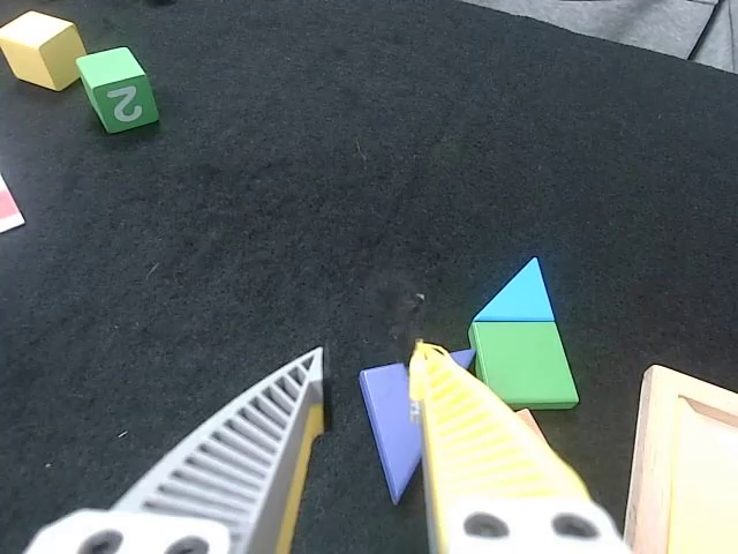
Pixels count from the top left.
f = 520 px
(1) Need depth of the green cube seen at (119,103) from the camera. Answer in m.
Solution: About 0.262 m.
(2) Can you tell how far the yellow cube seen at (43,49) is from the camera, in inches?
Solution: It's roughly 10.5 in from the lens.
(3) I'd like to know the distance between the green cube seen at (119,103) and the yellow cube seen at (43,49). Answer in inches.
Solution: The distance is about 2.0 in.
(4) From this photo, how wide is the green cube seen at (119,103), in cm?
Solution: 2.9 cm, roughly.
